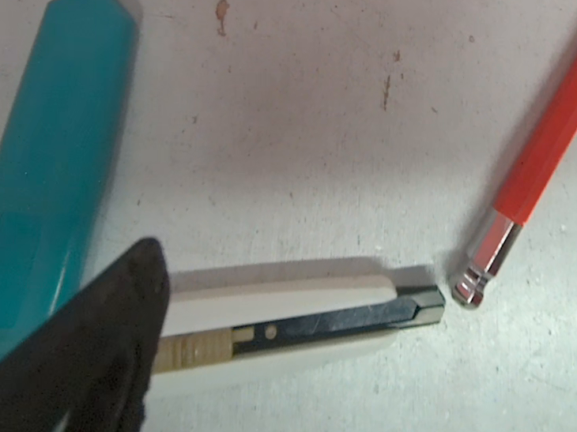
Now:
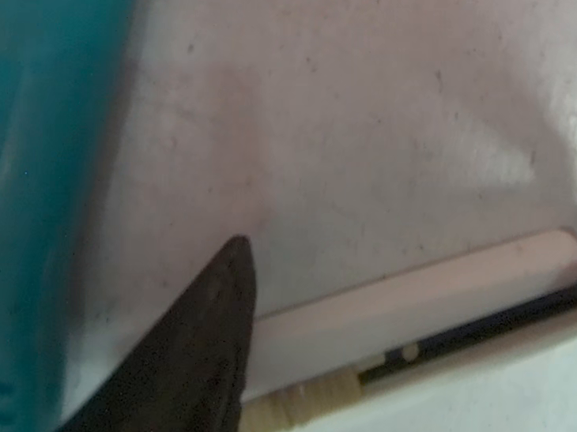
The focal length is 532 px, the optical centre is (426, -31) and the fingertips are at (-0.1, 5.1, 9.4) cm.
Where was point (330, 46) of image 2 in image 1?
[222, 187]
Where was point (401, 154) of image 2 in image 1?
[273, 251]
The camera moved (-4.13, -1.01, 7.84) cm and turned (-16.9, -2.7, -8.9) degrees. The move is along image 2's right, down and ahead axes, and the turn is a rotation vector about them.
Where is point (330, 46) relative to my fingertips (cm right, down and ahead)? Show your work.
Same point in image 1: (222, 187)
Lens distortion: small
Corrected for the turn = (222, 187) rotated by (16.9, 2.7, 8.9) degrees = (245, -11)
Disparity in x = 245 - 330 = -85 px
Pixels from centre = 245 - 426 = -181 px
Depth = (focal length × move right - pixels from centre × move ahead) / disparity = (532 × (-4.13) - (-181) × 7.84) / (-85) = (-2197.16 - (-1419.04)) / (-85) = -778.12 / (-85) = 9.2 cm
Right of the camera = (x - centre x) × depth / focal length = (330 - 426) × 9.2 / 532 = -1.7 cm
Down from the camera = (y - centre y) × depth / focal length = (46 - (-31)) × 9.2 / 532 = 1.3 cm
From the fingertips = (right, down, depth) - fingertips = (-1.7, 1.3, 9.2) - (-0.1, 5.1, 9.4) = (-1.6, -3.8, -0.2) cm
Between the fingers? no
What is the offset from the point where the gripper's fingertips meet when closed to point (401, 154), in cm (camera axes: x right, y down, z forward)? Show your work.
Same point in image 1: (273, 251)
Lens distortion: small
Corrected for the turn = (273, 251) rotated by (16.9, 2.7, 8.9) degrees = (287, 50)
Disparity in x = 287 - 401 = -114 px
Pixels from centre = 287 - 426 = -139 px
Depth = (focal length × move right - pixels from centre × move ahead) / disparity = (532 × (-4.13) - (-139) × 7.84) / (-114) = (-2197.16 - (-1089.76)) / (-114) = -1107.4 / (-114) = 9.7 cm
Right of the camera ≈ -0.5 cm
Down from the camera ≈ 3.2 cm
From the fingertips = (right, down, depth) - fingertips = (-0.5, 3.2, 9.7) - (-0.1, 5.1, 9.4) = (-0.4, -1.9, 0.3) cm
Between the fingers? maybe
